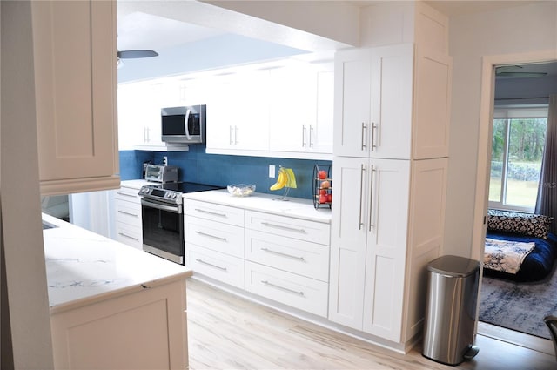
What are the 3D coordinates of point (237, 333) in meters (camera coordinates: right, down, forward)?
(-0.31, 1.13, 3.34)

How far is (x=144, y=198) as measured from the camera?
4.83 m

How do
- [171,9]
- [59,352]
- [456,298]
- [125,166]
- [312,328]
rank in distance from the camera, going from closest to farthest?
[59,352]
[171,9]
[456,298]
[312,328]
[125,166]

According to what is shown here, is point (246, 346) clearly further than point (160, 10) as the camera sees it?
Yes

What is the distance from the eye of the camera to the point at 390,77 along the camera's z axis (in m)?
2.89

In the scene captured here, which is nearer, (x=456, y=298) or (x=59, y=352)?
(x=59, y=352)

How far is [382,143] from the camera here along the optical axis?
2959 mm

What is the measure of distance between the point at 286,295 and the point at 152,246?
1.90 metres

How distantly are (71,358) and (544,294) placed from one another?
4.24 meters

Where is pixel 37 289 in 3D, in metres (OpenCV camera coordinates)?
(-0.77, 0.33, 1.40)

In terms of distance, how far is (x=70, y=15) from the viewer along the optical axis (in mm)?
1512

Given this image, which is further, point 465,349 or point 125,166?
point 125,166

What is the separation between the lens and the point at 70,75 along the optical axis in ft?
5.02

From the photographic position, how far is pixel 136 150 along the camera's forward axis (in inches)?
229

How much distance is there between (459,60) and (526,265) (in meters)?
2.54

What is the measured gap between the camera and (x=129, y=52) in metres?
3.03

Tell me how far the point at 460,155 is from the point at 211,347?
2303 mm

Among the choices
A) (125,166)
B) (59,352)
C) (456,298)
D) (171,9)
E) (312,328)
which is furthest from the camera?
(125,166)

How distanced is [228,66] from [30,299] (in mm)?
2969

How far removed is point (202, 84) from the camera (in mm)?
4508

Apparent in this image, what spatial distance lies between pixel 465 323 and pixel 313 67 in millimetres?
2203

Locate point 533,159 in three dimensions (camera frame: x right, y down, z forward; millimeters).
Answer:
(3687, -366, 6352)

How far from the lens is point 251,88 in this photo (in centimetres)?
404
